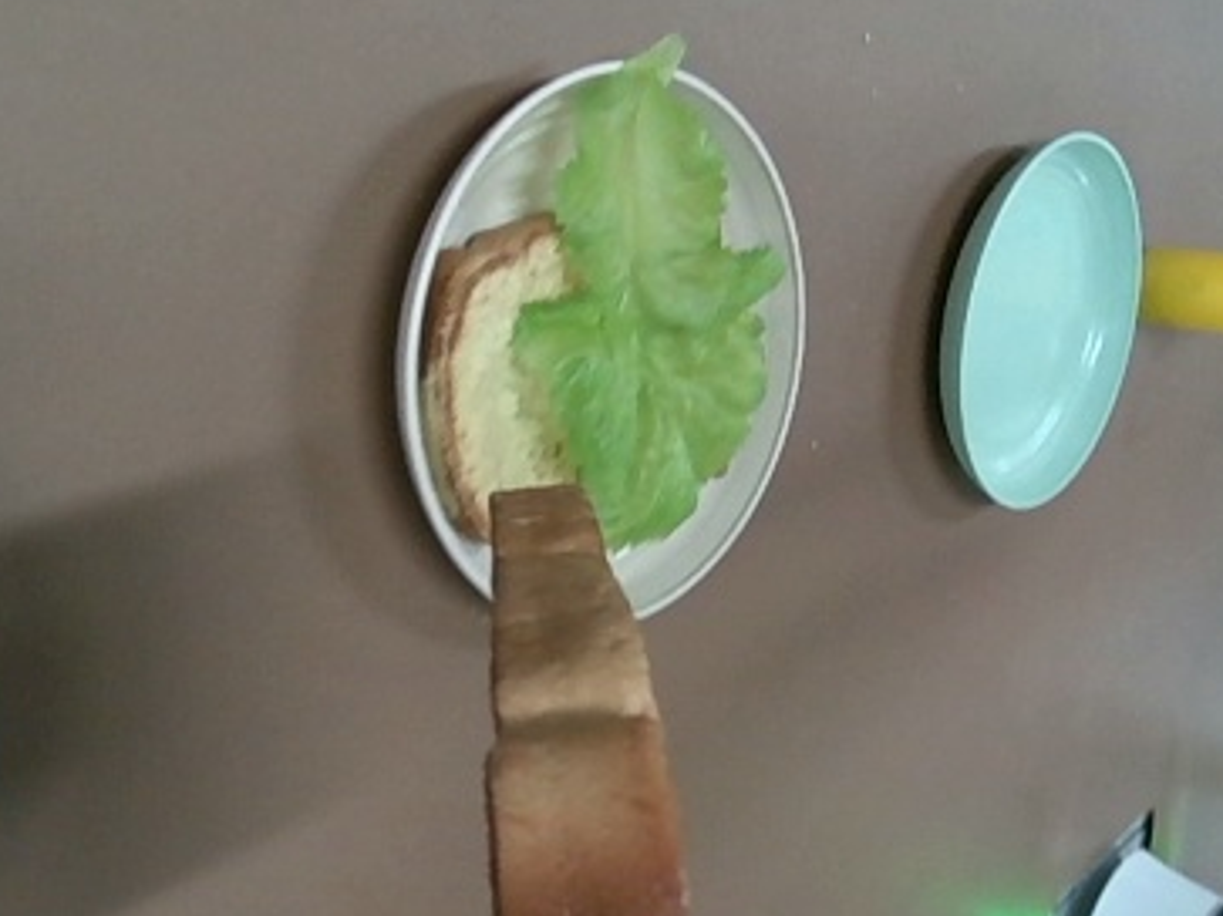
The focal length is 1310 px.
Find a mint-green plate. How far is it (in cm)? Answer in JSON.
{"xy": [1049, 274], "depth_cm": 73.8}
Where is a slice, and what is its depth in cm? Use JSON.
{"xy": [493, 439], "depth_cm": 43.4}
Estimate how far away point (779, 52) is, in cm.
52.6
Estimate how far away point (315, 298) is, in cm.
39.6
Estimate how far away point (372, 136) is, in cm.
39.5
